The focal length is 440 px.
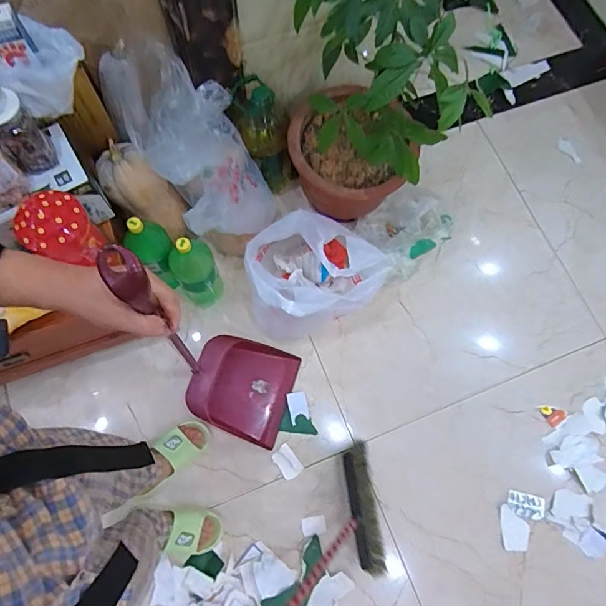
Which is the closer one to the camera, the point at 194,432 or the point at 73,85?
the point at 73,85

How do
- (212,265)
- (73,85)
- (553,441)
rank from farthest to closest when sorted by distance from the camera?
(553,441), (212,265), (73,85)

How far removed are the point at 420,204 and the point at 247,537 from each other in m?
0.943

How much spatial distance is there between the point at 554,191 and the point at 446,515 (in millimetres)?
1025

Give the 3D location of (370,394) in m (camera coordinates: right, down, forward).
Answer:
(0.180, 0.247, 1.194)

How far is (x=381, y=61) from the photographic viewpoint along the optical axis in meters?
0.793

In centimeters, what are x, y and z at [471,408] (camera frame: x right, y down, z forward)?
(45.5, 28.4, 120.0)

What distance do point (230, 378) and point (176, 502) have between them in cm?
32.1

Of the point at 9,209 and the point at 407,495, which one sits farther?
the point at 407,495

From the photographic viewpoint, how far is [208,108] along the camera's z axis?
1022 millimetres

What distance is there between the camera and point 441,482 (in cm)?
114.7

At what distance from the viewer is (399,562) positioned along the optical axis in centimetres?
106.5

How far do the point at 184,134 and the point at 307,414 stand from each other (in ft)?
2.451

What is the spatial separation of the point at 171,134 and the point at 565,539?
1.348 meters

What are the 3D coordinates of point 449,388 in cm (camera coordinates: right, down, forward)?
(40.3, 23.3, 121.7)

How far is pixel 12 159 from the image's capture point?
0.855m

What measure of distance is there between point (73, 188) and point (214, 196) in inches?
11.20

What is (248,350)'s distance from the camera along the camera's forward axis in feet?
3.732

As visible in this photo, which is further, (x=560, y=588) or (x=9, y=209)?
(x=560, y=588)

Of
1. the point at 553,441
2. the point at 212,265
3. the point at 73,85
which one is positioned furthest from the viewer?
the point at 553,441

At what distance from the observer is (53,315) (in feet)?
3.048

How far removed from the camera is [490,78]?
59.58 inches

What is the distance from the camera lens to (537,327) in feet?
4.188
